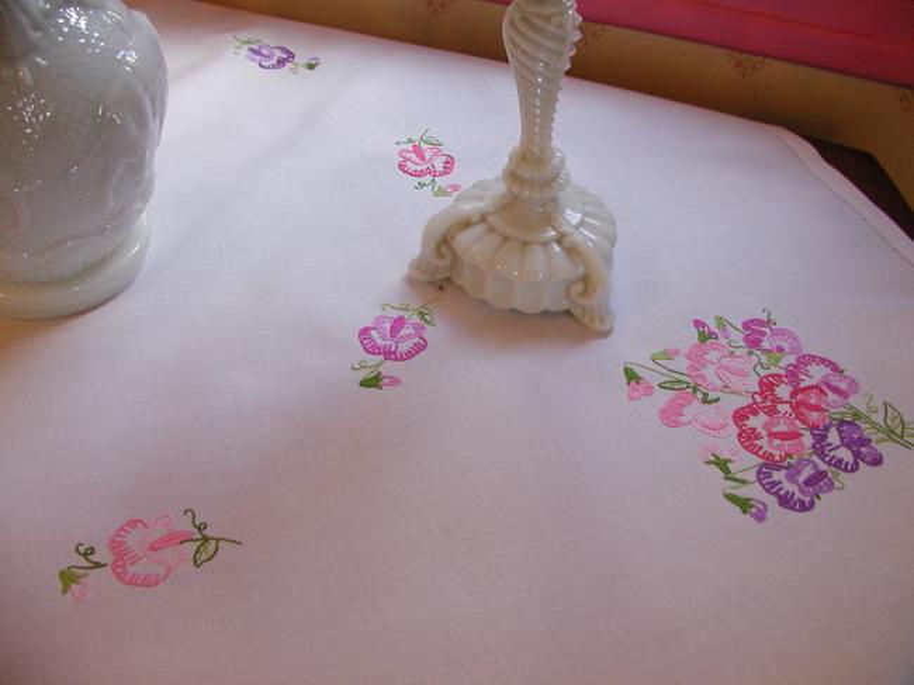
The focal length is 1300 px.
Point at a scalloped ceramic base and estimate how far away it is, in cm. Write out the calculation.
Location: (525, 252)
Edges: (423, 234), (610, 267)
Size in the image = √((610 − 423)² + (267 − 234)²) = 190 px
True size ≈ 11.0 cm
Depth = focal length × true size ÷ size in the image = 1300 × 11.0 ÷ 190 = 75.3 cm
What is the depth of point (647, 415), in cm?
71.1
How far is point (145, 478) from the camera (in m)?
0.68
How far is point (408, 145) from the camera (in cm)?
88.6
